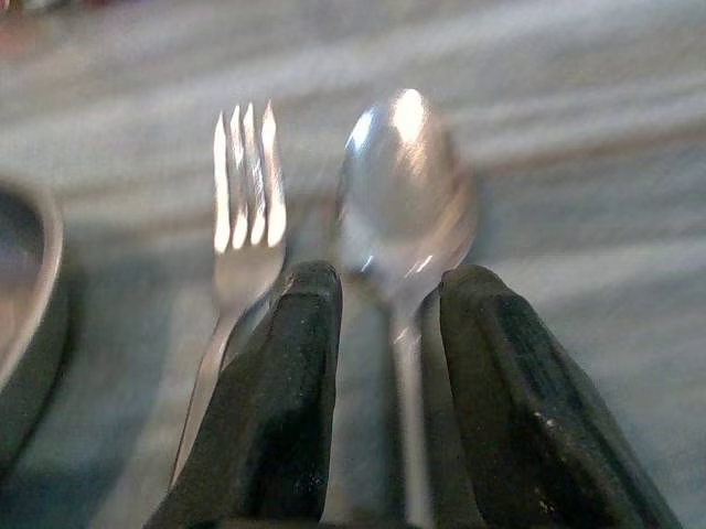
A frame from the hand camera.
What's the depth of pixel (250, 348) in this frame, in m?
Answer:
0.070 m
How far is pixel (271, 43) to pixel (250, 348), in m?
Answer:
0.201 m
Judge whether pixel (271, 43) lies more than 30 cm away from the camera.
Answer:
No
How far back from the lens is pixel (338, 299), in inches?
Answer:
3.8 in
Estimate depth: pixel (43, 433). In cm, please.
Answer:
10.7 cm
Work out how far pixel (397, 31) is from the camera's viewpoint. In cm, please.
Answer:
20.5 cm
